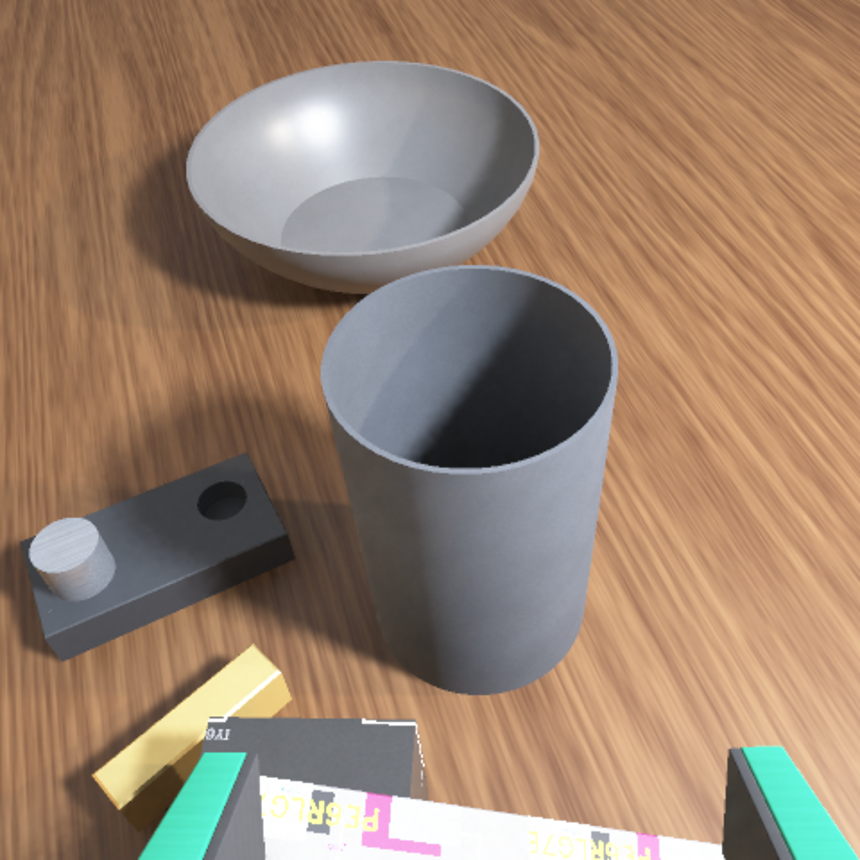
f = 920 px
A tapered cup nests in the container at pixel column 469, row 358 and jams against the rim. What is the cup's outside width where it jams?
6.8 centimeters.
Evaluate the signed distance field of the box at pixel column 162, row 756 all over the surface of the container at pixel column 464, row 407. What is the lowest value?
3.2 centimeters.
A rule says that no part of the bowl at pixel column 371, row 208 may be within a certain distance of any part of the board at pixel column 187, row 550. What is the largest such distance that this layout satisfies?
7.6 centimeters.
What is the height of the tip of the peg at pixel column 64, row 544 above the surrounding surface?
1.6 centimeters.
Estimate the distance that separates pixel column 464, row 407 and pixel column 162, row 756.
12.9 centimeters.
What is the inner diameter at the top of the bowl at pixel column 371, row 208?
14.5 centimeters.
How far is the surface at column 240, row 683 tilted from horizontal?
0°.
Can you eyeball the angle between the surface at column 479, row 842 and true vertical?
69°.
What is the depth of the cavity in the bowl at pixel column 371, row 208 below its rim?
4.3 centimeters.
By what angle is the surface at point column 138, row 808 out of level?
90°.
